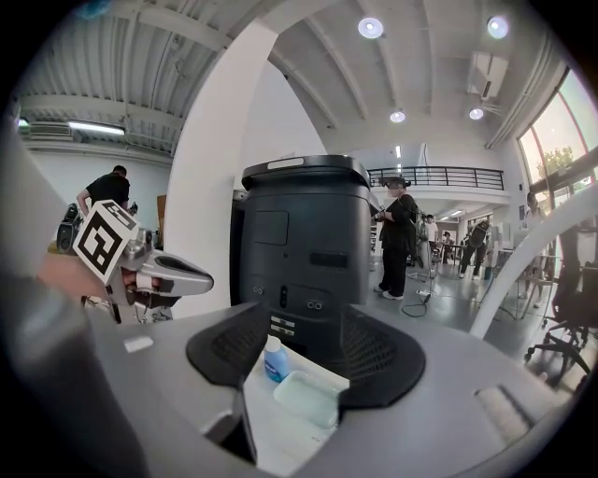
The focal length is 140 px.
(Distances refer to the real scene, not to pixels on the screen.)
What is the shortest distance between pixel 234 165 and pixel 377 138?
237.34 inches

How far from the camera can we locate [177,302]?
1.219 ft

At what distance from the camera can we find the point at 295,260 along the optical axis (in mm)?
471

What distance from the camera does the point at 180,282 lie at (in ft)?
0.471

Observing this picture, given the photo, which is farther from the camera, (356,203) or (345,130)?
(345,130)

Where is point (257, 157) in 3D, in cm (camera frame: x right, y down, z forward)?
(-55.2, -96.3, 156.5)

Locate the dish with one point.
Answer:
(309, 398)

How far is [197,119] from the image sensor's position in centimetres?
35.7

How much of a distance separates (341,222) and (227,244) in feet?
1.458

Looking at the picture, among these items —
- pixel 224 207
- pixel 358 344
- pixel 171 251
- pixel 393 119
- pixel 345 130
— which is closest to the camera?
pixel 358 344

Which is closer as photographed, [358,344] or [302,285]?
[358,344]

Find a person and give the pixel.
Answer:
[397, 238]

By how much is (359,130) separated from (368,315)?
654.1 centimetres

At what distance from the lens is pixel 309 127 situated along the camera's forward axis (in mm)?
2442

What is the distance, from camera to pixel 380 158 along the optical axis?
191.53 inches

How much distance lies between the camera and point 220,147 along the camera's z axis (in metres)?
0.455

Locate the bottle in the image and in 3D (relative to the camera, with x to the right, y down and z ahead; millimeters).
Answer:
(274, 359), at (-50, 225, 203)

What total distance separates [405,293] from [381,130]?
5.594 metres

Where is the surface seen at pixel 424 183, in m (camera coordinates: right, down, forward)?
(4.569, -1.944, 4.116)

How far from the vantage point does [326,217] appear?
44.5cm
